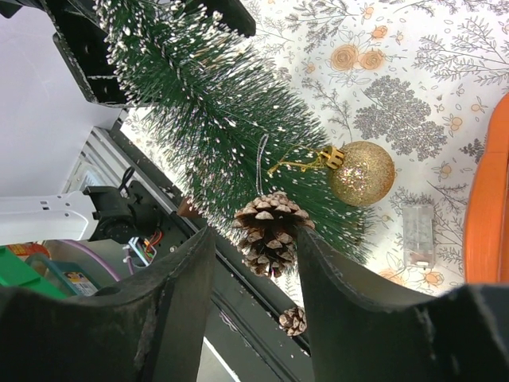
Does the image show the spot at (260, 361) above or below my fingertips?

below

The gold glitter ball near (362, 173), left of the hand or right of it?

right

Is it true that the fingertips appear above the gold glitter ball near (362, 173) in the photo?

no

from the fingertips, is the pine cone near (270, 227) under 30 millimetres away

yes

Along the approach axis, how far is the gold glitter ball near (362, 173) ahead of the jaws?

0.035 metres

